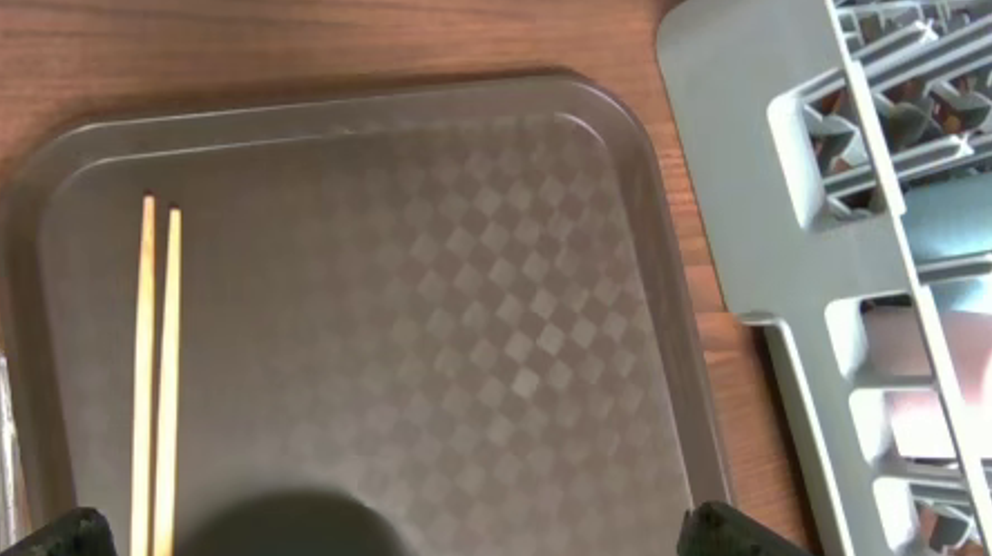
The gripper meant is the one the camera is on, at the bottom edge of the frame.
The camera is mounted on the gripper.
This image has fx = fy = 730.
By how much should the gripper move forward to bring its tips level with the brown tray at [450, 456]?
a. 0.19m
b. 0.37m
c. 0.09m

a. 0.19m

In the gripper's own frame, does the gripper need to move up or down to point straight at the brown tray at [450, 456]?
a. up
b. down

b. down

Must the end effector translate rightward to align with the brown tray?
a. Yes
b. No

a. Yes

